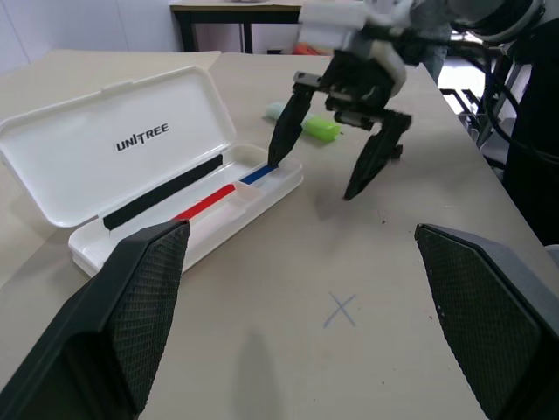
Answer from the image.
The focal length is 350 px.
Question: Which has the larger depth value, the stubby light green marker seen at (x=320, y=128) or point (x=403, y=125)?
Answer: stubby light green marker seen at (x=320, y=128)

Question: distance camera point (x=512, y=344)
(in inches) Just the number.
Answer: 2.4

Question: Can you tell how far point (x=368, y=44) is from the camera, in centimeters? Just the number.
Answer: 22.7

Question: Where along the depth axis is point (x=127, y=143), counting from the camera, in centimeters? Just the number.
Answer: 27.1

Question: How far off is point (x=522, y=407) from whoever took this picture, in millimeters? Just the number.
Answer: 60

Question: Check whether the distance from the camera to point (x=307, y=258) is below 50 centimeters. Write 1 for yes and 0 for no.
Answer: 1

